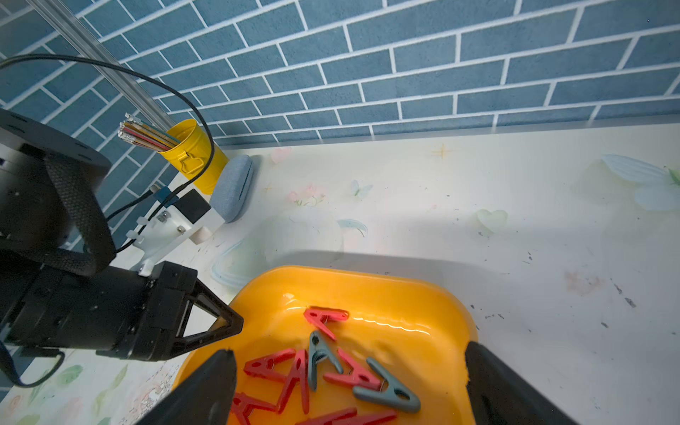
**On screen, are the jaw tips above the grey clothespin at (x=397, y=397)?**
Yes

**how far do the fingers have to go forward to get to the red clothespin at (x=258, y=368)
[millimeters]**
101 millimeters

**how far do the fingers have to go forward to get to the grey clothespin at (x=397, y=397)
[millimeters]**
66 millimeters

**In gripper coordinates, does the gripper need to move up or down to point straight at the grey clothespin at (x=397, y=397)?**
Down

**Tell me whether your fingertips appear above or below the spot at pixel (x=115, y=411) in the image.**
Above

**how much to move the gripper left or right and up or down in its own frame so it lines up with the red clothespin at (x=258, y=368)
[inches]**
3.6 inches left, 6.3 inches down

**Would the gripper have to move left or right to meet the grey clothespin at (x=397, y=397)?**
Right

